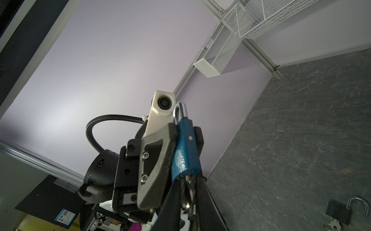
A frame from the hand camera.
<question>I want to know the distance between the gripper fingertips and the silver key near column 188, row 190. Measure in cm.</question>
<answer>1.1 centimeters.</answer>
